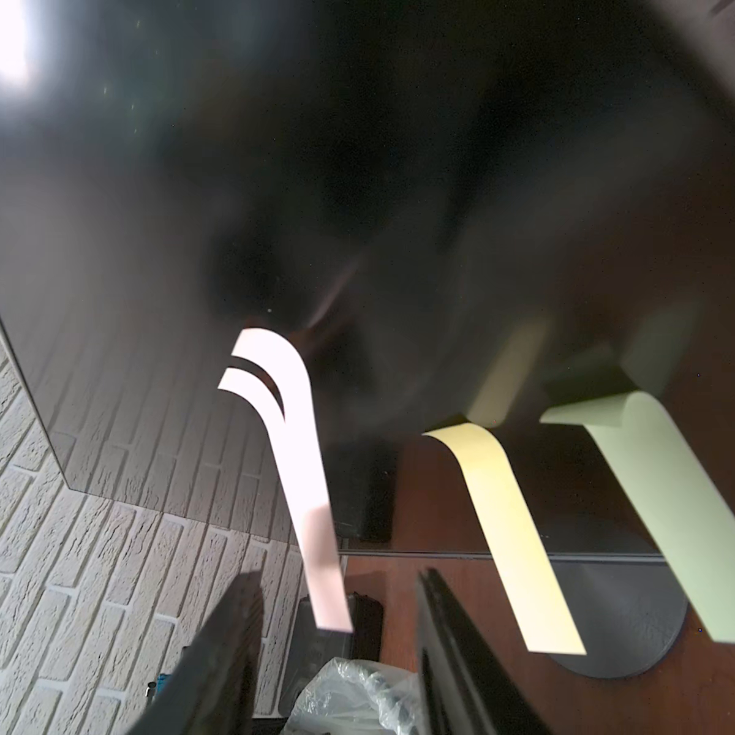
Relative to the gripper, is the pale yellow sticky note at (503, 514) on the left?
nope

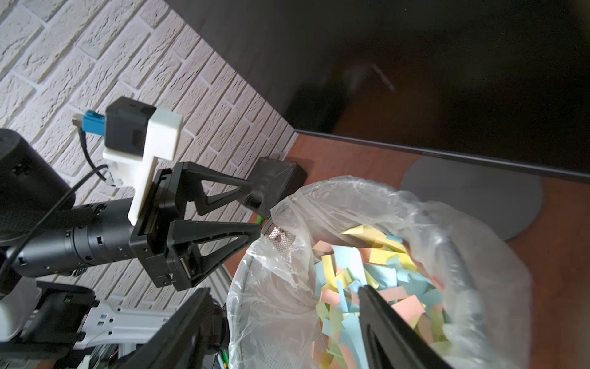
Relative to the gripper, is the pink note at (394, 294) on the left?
nope

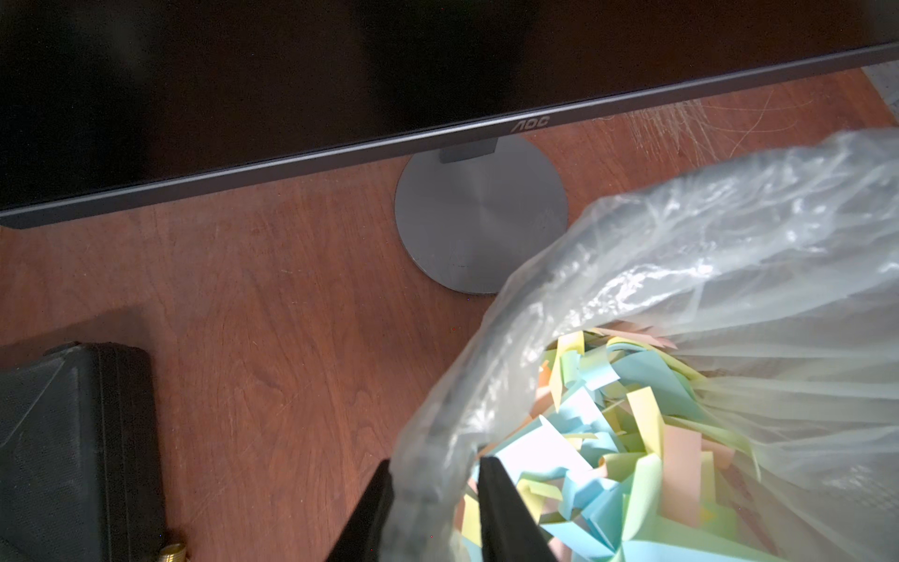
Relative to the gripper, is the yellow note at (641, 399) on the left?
nope

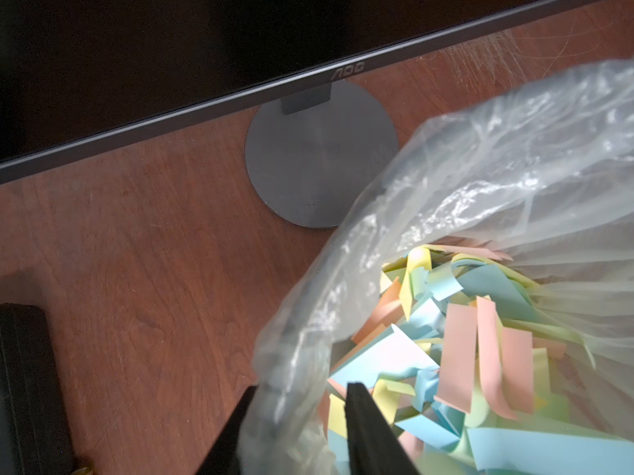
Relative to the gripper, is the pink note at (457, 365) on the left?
nope

